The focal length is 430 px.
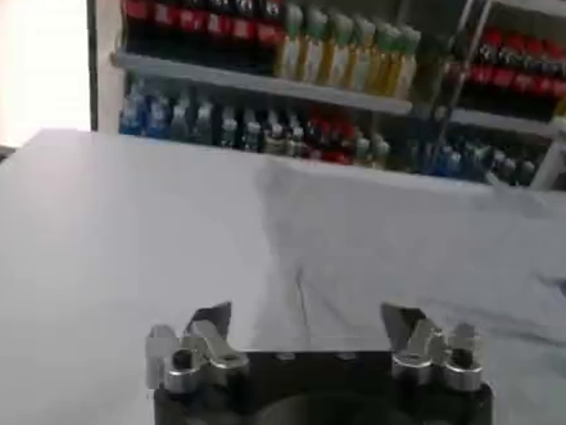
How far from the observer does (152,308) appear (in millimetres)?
288

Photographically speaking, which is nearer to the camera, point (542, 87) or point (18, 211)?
point (18, 211)

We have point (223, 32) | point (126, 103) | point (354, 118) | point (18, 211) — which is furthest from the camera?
point (354, 118)

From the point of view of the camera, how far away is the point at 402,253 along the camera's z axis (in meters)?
0.411

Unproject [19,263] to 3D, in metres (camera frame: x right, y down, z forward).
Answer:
(-0.189, 0.037, 0.302)

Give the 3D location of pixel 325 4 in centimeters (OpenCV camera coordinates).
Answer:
(14.6, -71.3, 144.3)

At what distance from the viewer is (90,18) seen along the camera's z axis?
39.78 inches

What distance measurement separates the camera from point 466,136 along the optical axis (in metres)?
1.555

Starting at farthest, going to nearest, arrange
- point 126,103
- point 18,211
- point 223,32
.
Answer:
1. point 126,103
2. point 223,32
3. point 18,211

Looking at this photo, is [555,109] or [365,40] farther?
[555,109]

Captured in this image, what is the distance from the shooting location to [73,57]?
5.593ft

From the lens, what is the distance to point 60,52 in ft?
5.545

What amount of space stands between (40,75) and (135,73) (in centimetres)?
60.7

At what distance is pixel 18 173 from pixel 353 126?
117.6cm

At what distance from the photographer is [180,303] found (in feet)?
0.976

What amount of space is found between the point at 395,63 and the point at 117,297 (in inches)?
46.34

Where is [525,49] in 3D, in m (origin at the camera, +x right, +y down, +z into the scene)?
(0.763, -0.512, 1.316)

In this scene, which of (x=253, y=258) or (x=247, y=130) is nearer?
(x=253, y=258)

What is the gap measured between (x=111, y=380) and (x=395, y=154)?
1288 mm

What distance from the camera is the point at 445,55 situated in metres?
1.179

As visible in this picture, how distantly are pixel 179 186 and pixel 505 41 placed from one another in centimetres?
128.7

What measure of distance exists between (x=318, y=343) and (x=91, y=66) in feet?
3.398

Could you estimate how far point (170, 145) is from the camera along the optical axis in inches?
20.77
